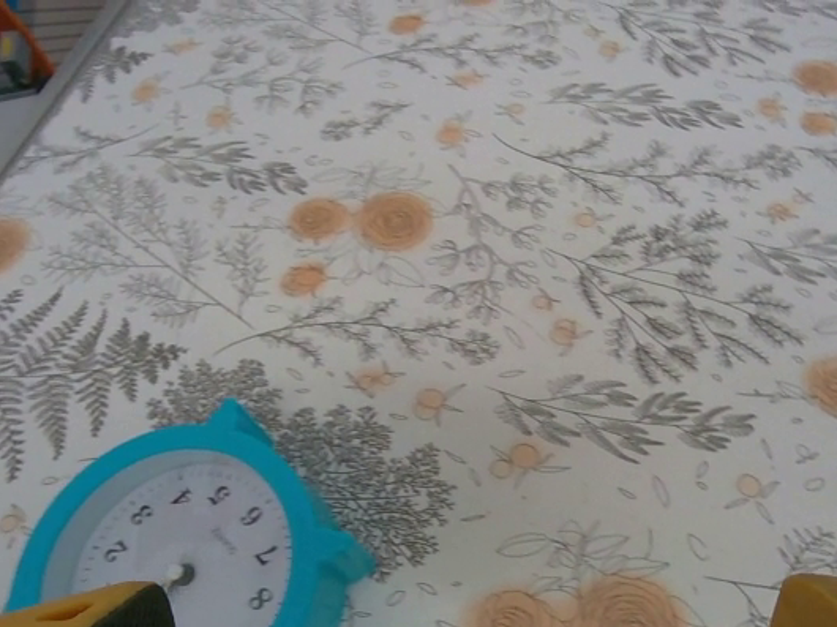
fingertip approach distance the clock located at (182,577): 9.3 centimeters
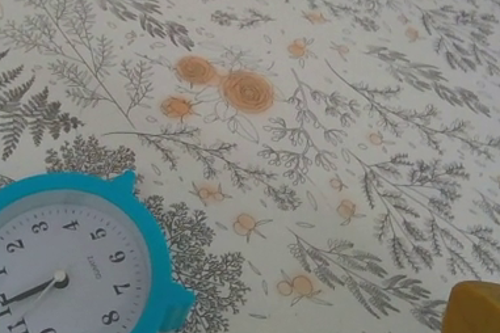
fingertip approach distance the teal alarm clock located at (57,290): 11.6 centimeters
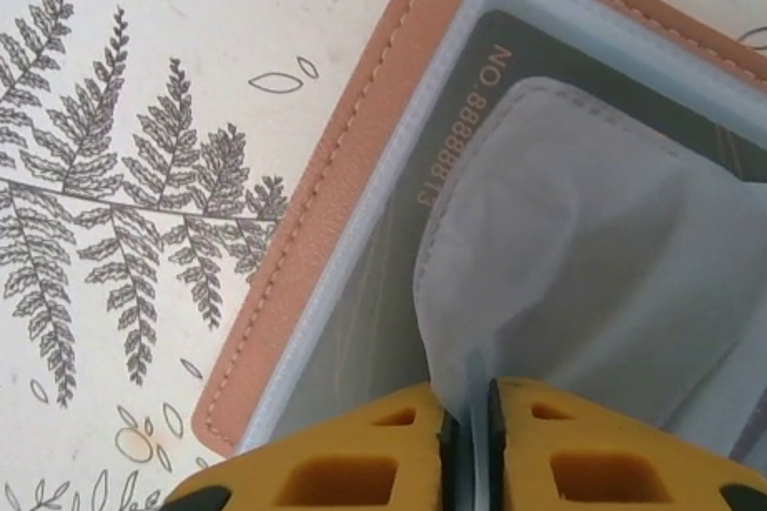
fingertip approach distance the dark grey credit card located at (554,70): 2.6 centimeters
